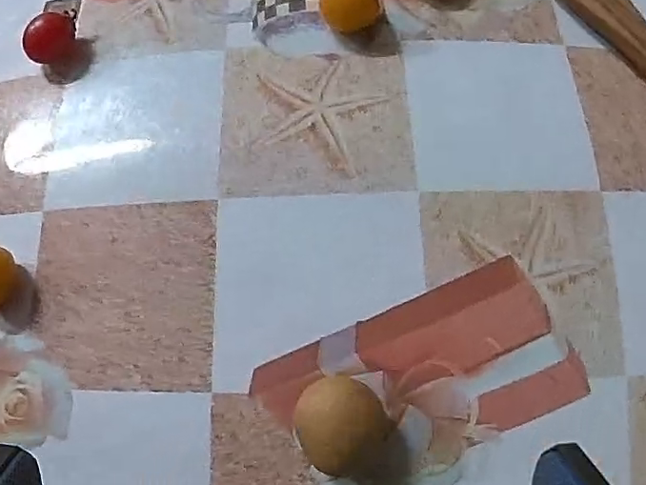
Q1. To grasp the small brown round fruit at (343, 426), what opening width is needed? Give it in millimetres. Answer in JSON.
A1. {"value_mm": 24}

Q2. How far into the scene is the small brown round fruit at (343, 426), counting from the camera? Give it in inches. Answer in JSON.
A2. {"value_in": 5.9}

